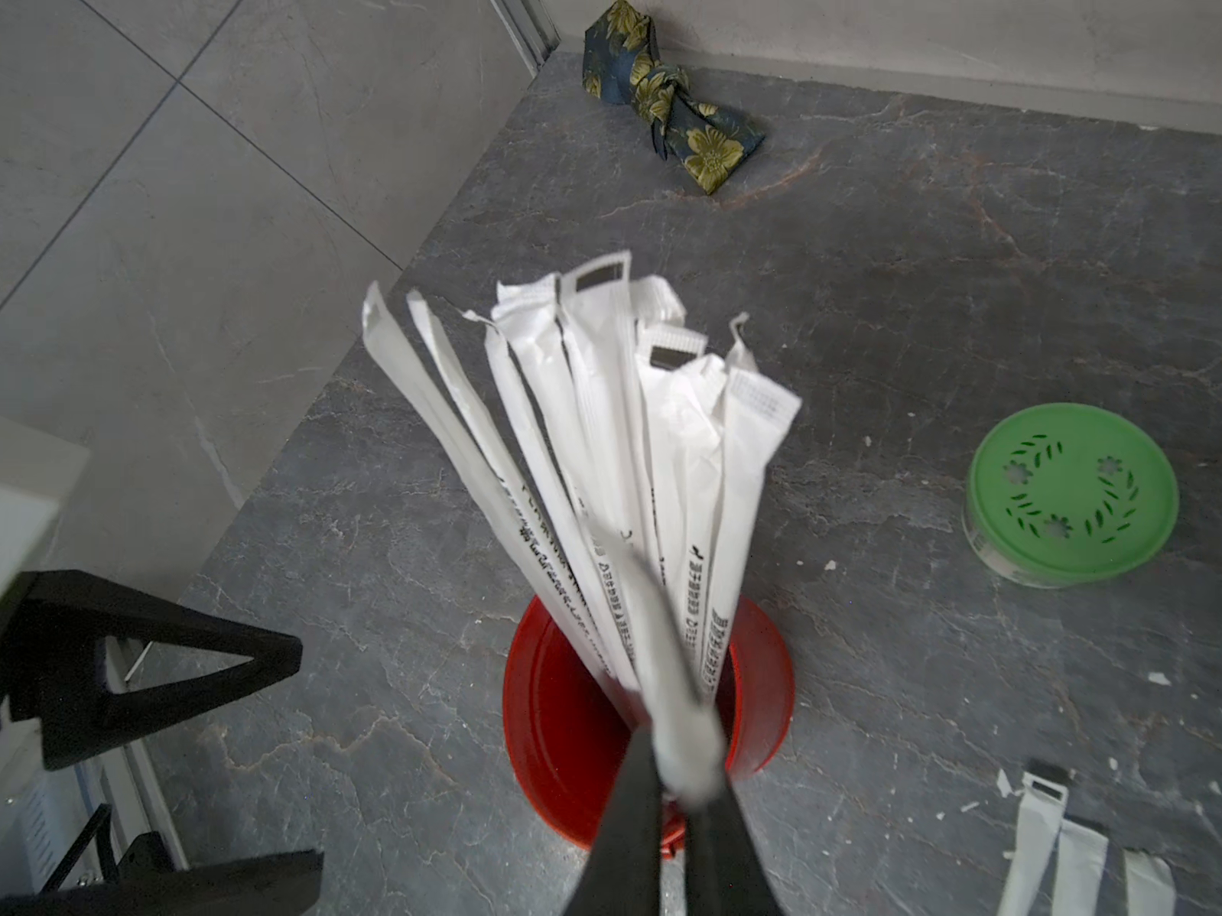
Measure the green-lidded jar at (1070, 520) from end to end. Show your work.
True span ~ 6.9 cm
Edges: (1070, 403), (1070, 584)
Apparent span = 584 - 403 = 181 px
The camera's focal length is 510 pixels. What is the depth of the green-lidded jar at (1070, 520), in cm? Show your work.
Depth = focal length * true span / apparent span = 510 * 6.9 / 181 = 19.4 cm
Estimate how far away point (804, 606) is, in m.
0.274
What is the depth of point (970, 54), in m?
0.337
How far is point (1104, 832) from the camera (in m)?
0.206
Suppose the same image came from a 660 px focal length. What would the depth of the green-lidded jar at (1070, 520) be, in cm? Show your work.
Depth = focal length * true span / apparent span = 660 * 6.9 / 181 = 25.2 cm
